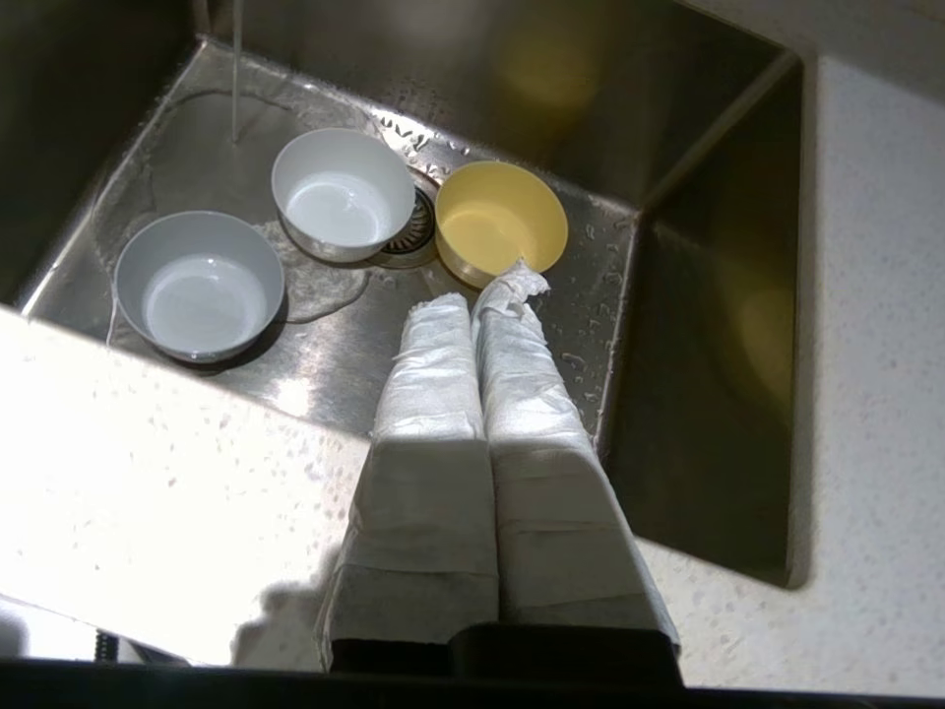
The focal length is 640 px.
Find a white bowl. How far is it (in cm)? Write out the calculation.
Location: (342, 183)
Edges: (279, 213), (408, 173)
Span in the image = √((408 - 279)² + (213 - 173)²) = 135 px
Actual span ≈ 11.8 cm
Distance from the camera = focal length × actual span / span in the image = 640 × 11.8 / 135 = 55.9 cm
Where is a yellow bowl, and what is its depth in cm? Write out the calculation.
Location: (499, 210)
Edges: (439, 235), (559, 202)
Span in the image = √((559 - 439)² + (235 - 202)²) = 124 px
Actual span ≈ 11.1 cm
Distance from the camera = focal length × actual span / span in the image = 640 × 11.1 / 124 = 57.3 cm
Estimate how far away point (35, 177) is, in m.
0.461
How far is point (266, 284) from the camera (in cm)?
51.1
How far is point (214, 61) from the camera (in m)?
0.609
